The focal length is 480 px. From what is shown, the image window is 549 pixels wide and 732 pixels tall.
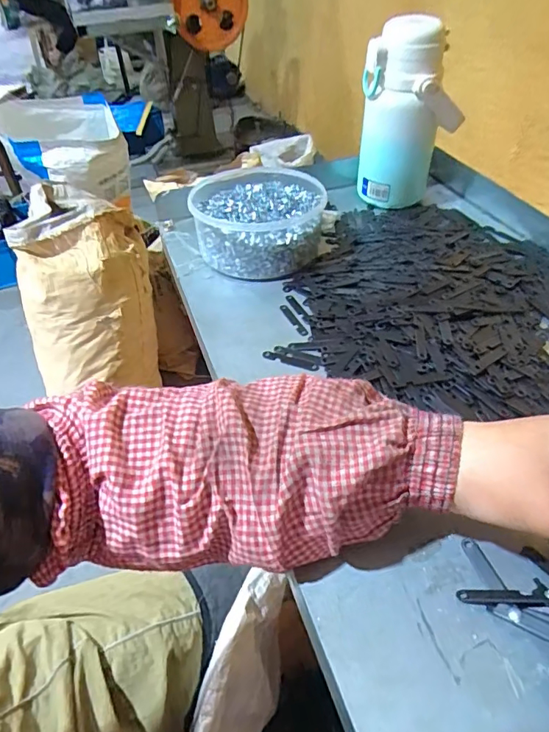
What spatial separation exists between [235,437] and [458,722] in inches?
7.03

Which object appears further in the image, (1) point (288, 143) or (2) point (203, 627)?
(1) point (288, 143)

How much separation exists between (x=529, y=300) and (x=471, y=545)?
10.86 inches

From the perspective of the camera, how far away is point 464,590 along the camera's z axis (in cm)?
28.1

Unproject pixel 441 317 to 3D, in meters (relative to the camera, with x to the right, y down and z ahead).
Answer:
(0.154, -0.044, 0.441)

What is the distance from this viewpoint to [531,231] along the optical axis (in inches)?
22.51

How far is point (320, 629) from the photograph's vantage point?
0.881 feet

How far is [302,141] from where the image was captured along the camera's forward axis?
2254 millimetres

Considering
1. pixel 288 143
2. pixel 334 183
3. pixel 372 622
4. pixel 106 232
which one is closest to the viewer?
pixel 372 622

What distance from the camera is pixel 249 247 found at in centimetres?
50.0

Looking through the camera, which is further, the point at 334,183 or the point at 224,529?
the point at 334,183

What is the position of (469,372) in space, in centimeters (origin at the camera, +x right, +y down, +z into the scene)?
(16.0, 0.5, 39.4)

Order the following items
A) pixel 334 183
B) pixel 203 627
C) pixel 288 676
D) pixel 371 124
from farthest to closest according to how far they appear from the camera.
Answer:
1. pixel 288 676
2. pixel 334 183
3. pixel 371 124
4. pixel 203 627

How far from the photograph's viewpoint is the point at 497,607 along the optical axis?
269mm

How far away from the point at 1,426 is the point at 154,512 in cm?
9.5

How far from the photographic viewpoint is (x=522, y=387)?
38.4 centimetres

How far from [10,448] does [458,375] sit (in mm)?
323

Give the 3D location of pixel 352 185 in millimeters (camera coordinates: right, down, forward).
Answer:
(111, -257, 684)

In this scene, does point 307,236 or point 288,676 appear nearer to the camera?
point 307,236

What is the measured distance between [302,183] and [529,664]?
50.0 cm

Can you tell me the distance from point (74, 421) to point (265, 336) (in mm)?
208

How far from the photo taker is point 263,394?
30.5 centimetres

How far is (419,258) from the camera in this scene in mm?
521
